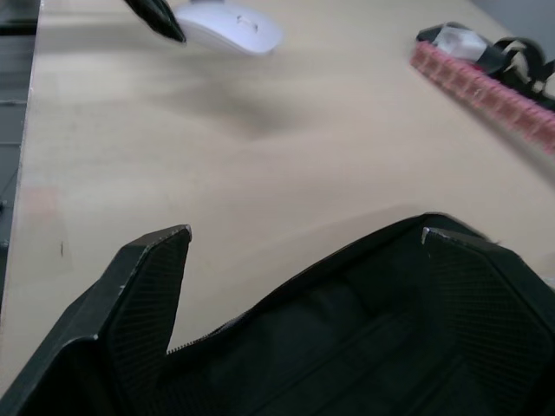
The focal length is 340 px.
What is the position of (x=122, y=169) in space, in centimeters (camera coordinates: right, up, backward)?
(-12.6, 3.0, -27.8)

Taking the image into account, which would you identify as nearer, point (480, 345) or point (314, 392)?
point (480, 345)

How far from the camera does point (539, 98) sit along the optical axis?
0.491 meters

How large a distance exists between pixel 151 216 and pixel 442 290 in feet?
0.709

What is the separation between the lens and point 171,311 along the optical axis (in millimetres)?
84

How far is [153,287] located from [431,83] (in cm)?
49.4

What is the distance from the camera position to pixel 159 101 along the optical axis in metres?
0.335

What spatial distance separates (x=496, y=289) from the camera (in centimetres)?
6.9

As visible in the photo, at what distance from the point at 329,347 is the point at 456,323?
0.118 m

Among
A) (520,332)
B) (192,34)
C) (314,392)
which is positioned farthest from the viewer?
(192,34)

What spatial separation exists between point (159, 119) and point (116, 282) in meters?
0.285

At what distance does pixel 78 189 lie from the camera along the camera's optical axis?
10.15 inches

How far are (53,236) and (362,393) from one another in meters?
0.219

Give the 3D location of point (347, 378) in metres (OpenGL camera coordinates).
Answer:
(0.038, -0.091, -0.179)

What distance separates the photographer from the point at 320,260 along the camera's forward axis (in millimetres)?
239

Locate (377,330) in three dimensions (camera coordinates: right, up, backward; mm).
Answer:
(59, -73, -198)

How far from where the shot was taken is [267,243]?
0.262m

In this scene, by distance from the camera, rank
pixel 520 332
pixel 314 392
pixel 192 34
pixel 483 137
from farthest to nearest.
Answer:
pixel 483 137 → pixel 192 34 → pixel 314 392 → pixel 520 332

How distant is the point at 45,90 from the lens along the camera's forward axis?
31.5 cm

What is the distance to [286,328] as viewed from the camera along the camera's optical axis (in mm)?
194

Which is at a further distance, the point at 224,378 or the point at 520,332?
the point at 224,378

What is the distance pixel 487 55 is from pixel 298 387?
1.766 feet

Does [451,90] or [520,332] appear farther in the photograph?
[451,90]
